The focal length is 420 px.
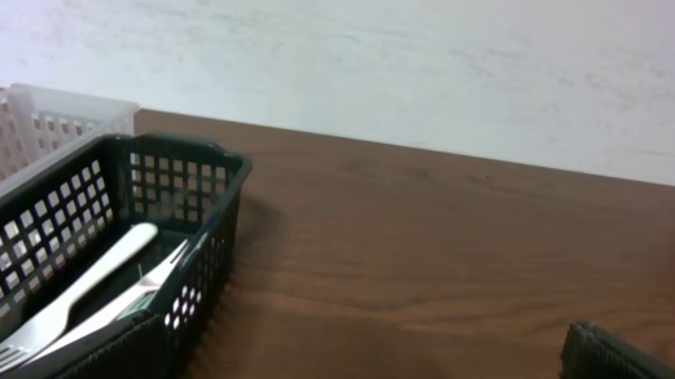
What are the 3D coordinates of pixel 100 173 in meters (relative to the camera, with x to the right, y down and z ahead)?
(-0.189, -0.012, 0.346)

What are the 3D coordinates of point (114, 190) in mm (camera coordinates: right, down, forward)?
(-186, 1, 362)

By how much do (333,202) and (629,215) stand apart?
15.27 inches

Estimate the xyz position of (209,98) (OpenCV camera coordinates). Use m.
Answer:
(-0.179, -0.127, 0.605)

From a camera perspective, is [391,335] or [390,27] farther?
[390,27]

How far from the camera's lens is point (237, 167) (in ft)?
1.129

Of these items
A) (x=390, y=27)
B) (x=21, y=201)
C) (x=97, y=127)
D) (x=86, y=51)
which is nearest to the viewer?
(x=21, y=201)

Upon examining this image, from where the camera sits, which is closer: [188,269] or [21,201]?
[188,269]

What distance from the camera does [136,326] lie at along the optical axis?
0.089 m

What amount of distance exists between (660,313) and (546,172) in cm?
28.0

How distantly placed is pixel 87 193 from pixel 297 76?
323mm

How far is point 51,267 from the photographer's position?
30.6 centimetres

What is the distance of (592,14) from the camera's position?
510 millimetres

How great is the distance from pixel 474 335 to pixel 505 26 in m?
0.397

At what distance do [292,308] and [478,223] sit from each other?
24.5 cm

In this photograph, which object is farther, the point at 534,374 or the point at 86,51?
the point at 86,51

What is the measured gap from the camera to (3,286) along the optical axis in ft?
0.887

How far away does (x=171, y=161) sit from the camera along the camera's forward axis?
0.355 metres

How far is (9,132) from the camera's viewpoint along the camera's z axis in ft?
1.222

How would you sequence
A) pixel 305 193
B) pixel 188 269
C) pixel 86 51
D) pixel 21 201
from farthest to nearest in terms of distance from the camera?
1. pixel 86 51
2. pixel 305 193
3. pixel 21 201
4. pixel 188 269

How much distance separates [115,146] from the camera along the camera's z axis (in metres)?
0.350

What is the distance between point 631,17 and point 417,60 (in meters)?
0.272

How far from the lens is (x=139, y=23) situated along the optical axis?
0.556 metres
